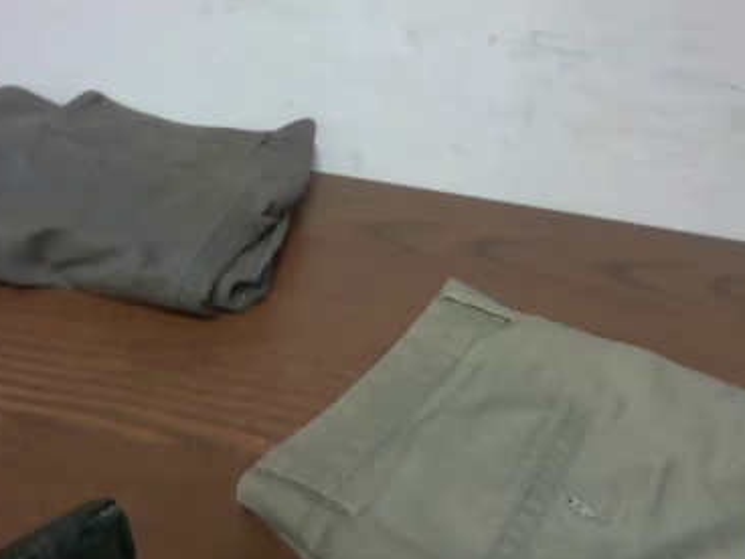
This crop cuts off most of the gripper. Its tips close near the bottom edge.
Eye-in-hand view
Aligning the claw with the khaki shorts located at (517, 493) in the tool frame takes 3.6 centimetres right and 15.2 centimetres down.
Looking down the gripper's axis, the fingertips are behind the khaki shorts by 17.4 centimetres.
